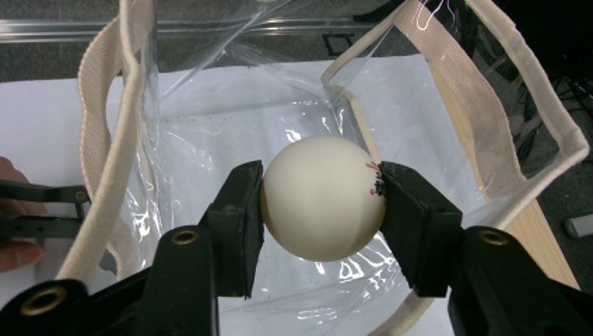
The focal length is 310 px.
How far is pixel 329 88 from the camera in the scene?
336 millimetres

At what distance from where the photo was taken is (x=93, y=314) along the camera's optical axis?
5.9 centimetres

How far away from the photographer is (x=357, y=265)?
0.308 meters

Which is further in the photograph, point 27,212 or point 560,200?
point 560,200

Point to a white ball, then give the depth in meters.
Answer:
(322, 207), 0.083 meters

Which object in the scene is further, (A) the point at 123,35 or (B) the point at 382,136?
(B) the point at 382,136

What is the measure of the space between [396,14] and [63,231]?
297mm

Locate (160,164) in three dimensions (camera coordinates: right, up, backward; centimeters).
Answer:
(-13.8, 0.3, -30.9)

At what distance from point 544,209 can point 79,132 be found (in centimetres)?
143.4

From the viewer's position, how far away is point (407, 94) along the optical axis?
15.62 inches

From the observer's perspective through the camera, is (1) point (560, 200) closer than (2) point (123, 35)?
No

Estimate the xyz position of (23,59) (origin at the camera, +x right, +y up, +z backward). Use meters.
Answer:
(-0.910, 0.360, -1.009)

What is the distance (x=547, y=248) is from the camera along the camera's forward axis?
0.377 m

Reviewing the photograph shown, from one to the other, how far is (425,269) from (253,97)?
30.8cm

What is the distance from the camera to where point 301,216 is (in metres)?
0.084

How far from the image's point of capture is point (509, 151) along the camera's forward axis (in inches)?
7.41

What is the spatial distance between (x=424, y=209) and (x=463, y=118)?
1.323ft

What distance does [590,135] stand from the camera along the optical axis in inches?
50.44
